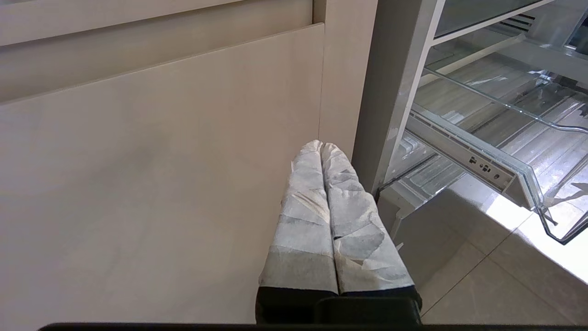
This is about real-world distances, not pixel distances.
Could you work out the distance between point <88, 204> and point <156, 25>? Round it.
15 centimetres
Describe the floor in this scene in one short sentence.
The floor is covered in greyish tiles with visible joint lines.
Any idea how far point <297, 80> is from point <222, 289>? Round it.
32 centimetres
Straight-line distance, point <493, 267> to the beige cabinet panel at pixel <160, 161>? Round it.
135 centimetres
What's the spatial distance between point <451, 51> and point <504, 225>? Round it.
117 centimetres
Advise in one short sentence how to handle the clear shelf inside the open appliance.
Support it evenly and move it gently so that it doesn't get knocked or cracked.
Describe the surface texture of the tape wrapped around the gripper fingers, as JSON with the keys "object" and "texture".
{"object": "gripper finger tape", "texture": "wrinkled"}
